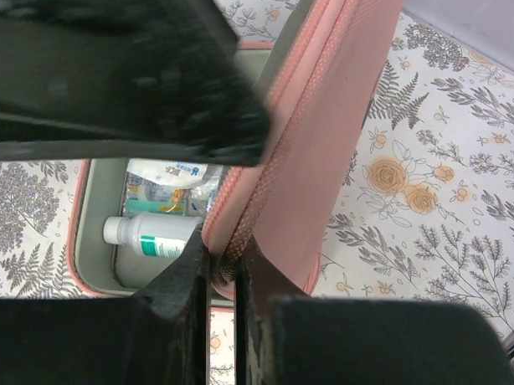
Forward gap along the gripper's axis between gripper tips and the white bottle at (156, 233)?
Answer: 11.4 cm
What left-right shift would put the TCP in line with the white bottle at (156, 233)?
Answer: Left: 6.8 cm
